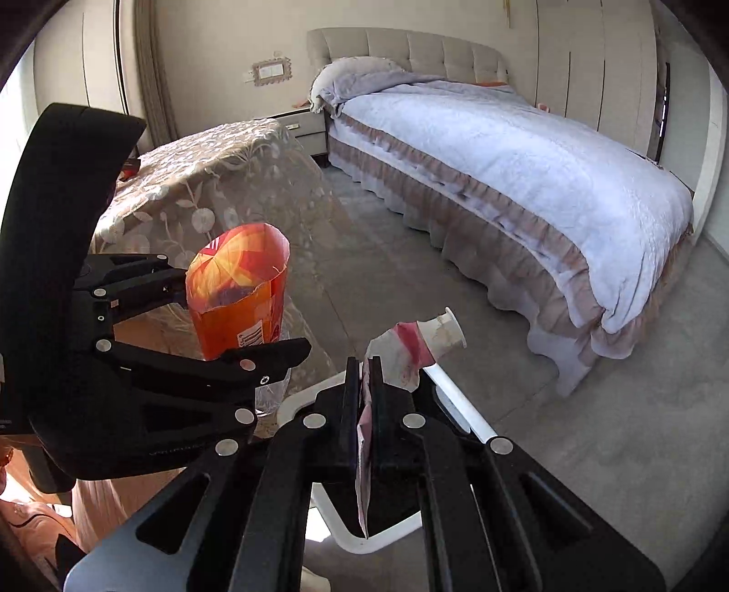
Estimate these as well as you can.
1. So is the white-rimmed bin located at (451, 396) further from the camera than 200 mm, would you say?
yes
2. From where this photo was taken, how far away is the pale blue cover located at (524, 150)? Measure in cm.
Close to 46.4 cm.
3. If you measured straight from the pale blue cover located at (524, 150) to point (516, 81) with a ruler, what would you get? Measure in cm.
Close to 273.3 cm.
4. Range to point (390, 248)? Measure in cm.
It's 99.0 cm away.
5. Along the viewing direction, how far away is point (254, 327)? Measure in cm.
Its depth is about 11.6 cm.
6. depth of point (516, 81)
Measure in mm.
About 1918 mm.
